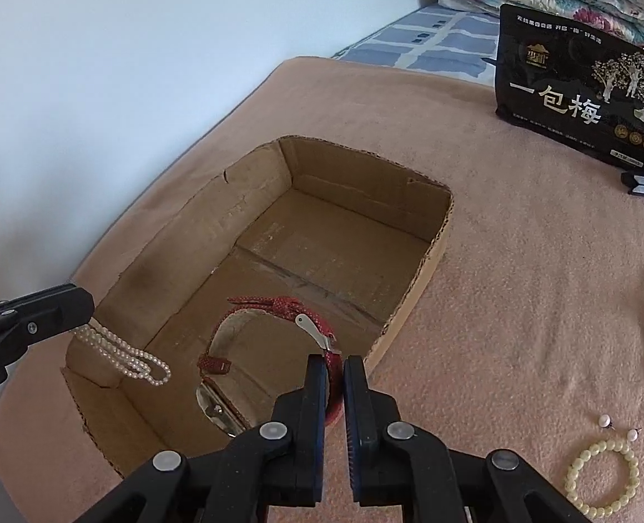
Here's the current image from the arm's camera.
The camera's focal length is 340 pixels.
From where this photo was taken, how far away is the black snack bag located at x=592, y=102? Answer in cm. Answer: 25.6
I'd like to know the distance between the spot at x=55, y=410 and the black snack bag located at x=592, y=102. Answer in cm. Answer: 64.0
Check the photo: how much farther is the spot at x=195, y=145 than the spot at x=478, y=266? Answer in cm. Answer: 17.6
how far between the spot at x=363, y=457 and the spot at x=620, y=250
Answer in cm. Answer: 31.3
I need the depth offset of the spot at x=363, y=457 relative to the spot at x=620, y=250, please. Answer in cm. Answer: -15.6
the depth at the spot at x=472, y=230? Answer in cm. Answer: 26.7
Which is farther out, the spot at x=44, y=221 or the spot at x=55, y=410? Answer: spot at x=44, y=221
